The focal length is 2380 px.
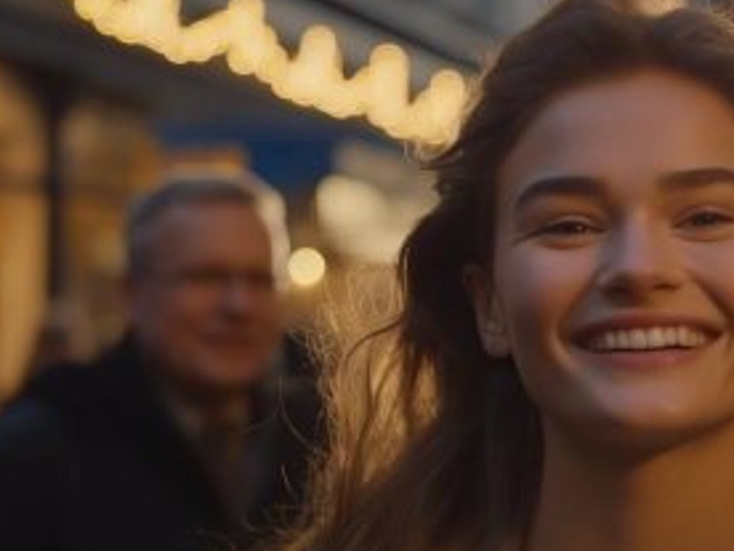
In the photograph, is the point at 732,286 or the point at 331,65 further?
the point at 331,65

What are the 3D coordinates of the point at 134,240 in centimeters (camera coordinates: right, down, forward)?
(-49, -7, 512)

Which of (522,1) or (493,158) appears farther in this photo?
(522,1)

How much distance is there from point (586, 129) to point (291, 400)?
219cm

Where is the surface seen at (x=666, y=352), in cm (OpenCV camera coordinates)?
(33, 8, 262)

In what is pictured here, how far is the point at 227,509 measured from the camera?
463cm

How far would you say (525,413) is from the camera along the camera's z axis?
2.97 m

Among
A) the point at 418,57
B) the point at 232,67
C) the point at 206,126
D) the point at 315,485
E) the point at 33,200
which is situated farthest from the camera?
the point at 418,57

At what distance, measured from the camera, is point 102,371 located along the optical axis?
4667 millimetres

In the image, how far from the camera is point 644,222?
104 inches

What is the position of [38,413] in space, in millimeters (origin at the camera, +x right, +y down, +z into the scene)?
(-617, 261, 4543)

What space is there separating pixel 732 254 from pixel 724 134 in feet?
0.49

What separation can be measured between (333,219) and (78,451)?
936cm

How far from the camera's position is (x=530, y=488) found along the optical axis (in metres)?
2.88

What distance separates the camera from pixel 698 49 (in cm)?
274

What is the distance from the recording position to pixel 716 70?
9.01 feet

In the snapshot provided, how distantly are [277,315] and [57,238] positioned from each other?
14103 mm

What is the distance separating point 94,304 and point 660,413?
1714 cm

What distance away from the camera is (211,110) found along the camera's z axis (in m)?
22.0

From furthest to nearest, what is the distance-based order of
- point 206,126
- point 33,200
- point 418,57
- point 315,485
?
1. point 418,57
2. point 33,200
3. point 206,126
4. point 315,485

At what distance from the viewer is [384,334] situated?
3.14 m

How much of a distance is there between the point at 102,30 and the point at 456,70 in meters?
11.4

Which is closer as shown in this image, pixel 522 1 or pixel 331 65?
pixel 331 65
